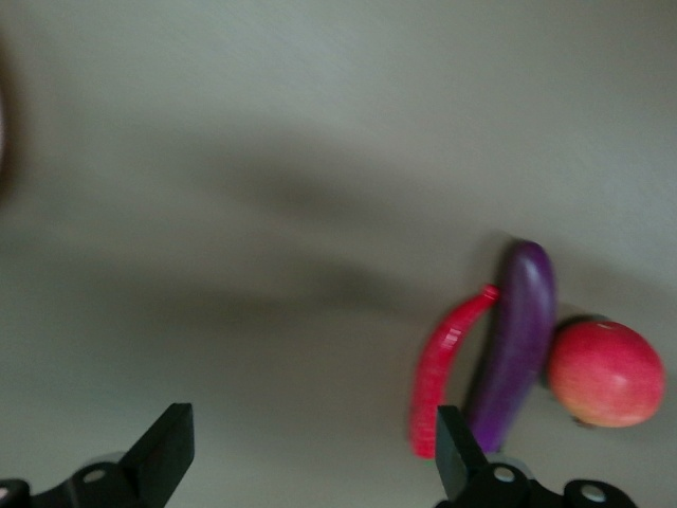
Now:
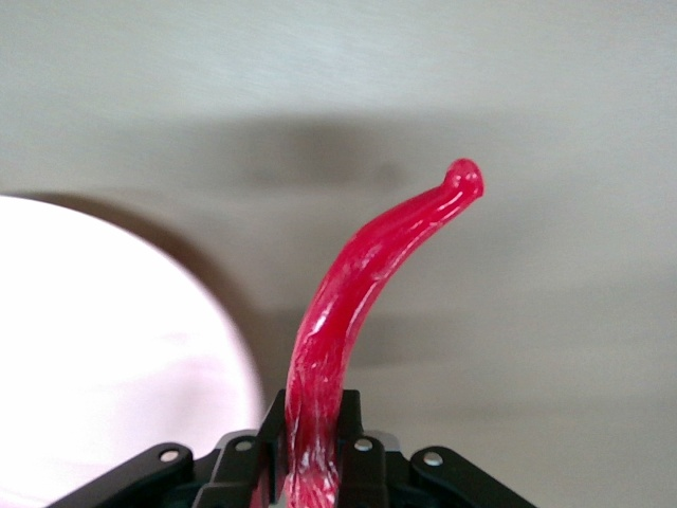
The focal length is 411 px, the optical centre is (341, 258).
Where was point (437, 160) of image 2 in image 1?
[215, 43]
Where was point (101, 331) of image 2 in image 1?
out of view
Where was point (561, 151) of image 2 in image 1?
[309, 80]
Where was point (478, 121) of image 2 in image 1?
[253, 27]
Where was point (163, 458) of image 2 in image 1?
on the gripper
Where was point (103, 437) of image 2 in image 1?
out of view
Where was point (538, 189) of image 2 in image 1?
[286, 102]
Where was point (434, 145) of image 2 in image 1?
[216, 30]
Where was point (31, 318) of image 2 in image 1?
out of view
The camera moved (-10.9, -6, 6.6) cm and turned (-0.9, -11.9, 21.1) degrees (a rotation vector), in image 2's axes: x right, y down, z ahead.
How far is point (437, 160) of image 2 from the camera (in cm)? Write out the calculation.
Match in image 1: (215, 43)
Lens distortion: small
Corrected for the turn = (215, 43) rotated by (0.9, 11.9, -21.1) degrees = (236, 89)
Parallax in x = 236 − 437 = -201 px
Pixels from centre = 236 − 341 = -105 px
Depth = (focal length × move right − pixels from centre × move ahead) / parallax = (411 × (-10.9) − (-105) × 6.6) / (-201) = (-4479.9 − (-693)) / (-201) = -3786.9 / (-201) = 18.8 cm
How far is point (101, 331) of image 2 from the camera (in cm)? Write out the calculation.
Match in image 1: out of view, so can't triangulate
Depth ≈ 19.9 cm
